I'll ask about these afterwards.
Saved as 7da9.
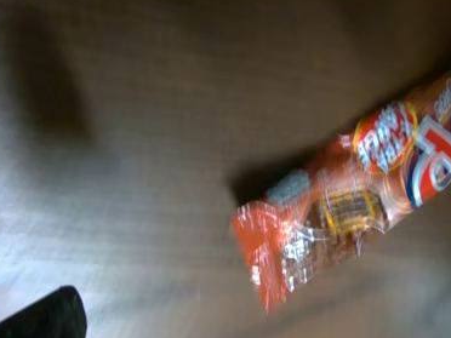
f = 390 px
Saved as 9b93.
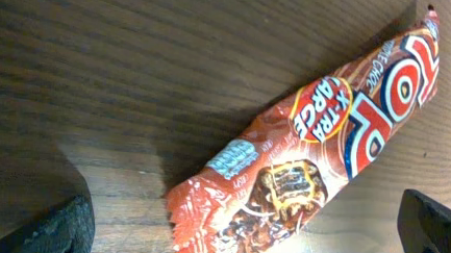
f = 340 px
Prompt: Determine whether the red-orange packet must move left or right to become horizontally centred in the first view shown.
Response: Left.

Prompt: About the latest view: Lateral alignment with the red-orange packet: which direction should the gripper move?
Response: Right.

